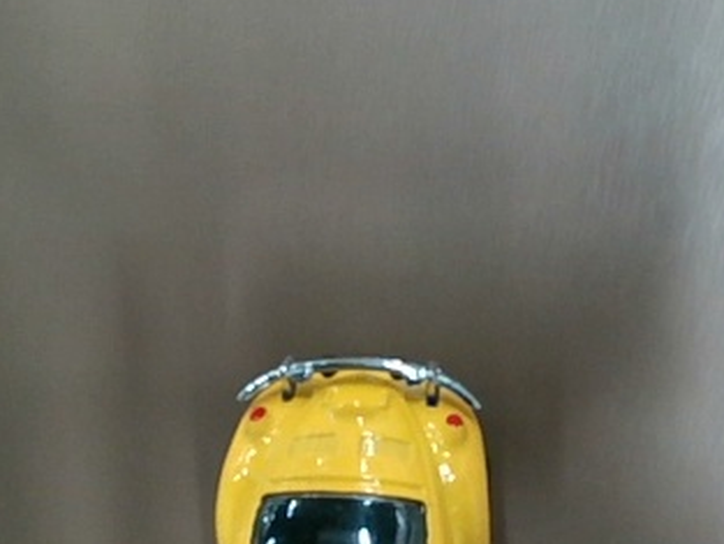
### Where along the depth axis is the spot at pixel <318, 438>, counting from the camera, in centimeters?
~13.1 centimeters

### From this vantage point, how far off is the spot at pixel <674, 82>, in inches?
~5.8 inches

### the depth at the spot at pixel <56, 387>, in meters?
~0.171 meters

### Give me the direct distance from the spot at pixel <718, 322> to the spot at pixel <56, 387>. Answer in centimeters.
~12.0 centimeters

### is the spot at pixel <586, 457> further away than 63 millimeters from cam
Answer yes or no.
yes

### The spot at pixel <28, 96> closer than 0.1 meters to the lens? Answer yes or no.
no

